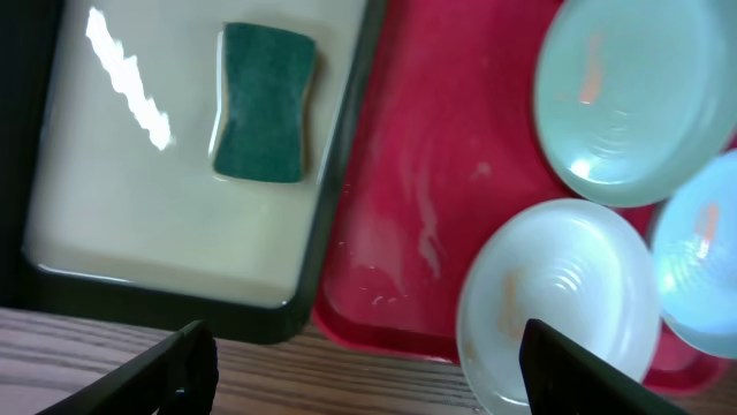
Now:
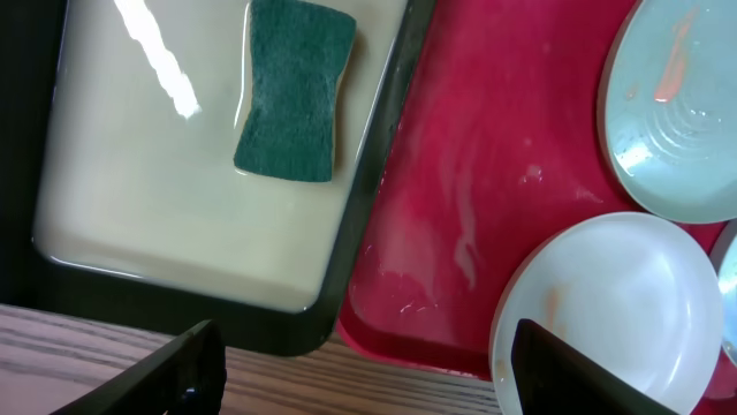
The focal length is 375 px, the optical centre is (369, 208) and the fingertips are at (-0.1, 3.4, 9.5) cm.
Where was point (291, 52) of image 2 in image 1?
[261, 70]
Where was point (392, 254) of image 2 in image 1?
[361, 249]
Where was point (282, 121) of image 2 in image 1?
[255, 130]
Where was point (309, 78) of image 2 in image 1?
[277, 93]
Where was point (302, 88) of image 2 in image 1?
[272, 101]
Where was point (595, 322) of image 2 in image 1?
[551, 302]
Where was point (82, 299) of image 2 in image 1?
[71, 301]
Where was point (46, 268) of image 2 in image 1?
[36, 275]
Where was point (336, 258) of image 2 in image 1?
[311, 254]
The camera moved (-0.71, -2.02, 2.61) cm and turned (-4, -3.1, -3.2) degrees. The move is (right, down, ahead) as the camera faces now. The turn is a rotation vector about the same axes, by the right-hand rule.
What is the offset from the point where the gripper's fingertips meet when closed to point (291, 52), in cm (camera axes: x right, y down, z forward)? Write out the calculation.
Match in image 1: (261, 70)
Lens distortion: small
Without the rotation = (261, 70) rotated by (4, 3.1, 3.2) degrees = (289, 36)
Parallax in y = 36 - 52 = -16 px
Pixels from centre = 36 - 208 = -172 px
Depth = (focal length * move down - pixels from centre * move ahead) / parallax = (375 * (-2.02) - (-172) * 2.61) / (-16) = (-757.5 - (-448.92)) / (-16) = -308.58 / (-16) = 19.3 cm
Right of the camera = (x - centre x) * depth / focal length = (291 - 369) * 19.3 / 375 = -4.0 cm
Down from the camera = (y - centre y) * depth / focal length = (52 - 208) * 19.3 / 375 = -8.0 cm
From the fingertips = (right, down, depth) - fingertips = (-4.0, -8.0, 19.3) - (-0.1, 3.4, 9.5) = (-3.9, -11.4, 9.8) cm
Between the fingers? no
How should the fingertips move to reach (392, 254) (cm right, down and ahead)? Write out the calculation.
Match in image 1: (361, 249)
Lens distortion: small
Without the rotation = (361, 249) rotated by (4, 3.1, 3.2) degrees = (380, 223)
Parallax in y = 223 - 254 = -31 px
Pixels from centre = 223 - 208 = 15 px
Depth = (focal length * move down - pixels from centre * move ahead) / parallax = (375 * (-2.02) - 15 * 2.61) / (-31) = (-757.5 - 39.15) / (-31) = -796.65 / (-31) = 25.7 cm
Right of the camera = (x - centre x) * depth / focal length = (392 - 369) * 25.7 / 375 = 1.6 cm
Down from the camera = (y - centre y) * depth / focal length = (254 - 208) * 25.7 / 375 = 3.2 cm
From the fingertips = (right, down, depth) - fingertips = (1.6, 3.2, 25.7) - (-0.1, 3.4, 9.5) = (1.7, -0.2, 16.2) cm
Between the fingers? no
